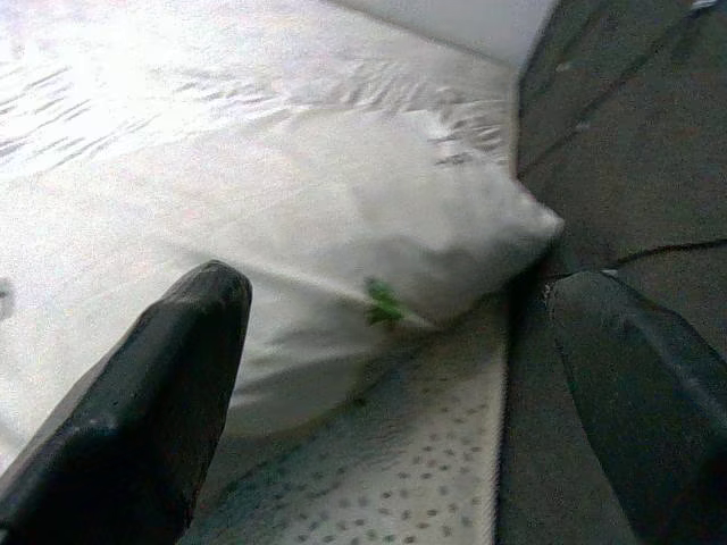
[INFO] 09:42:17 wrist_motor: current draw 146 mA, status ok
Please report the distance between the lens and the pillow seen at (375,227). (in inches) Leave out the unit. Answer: 15.6
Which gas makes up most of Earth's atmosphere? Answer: Nitrogen
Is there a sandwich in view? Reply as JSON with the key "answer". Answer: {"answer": "no"}
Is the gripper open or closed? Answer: Open
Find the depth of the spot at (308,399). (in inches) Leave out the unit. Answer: 13.7
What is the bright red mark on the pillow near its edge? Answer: The mark is green, not red.
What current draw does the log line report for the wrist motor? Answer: 146 mA
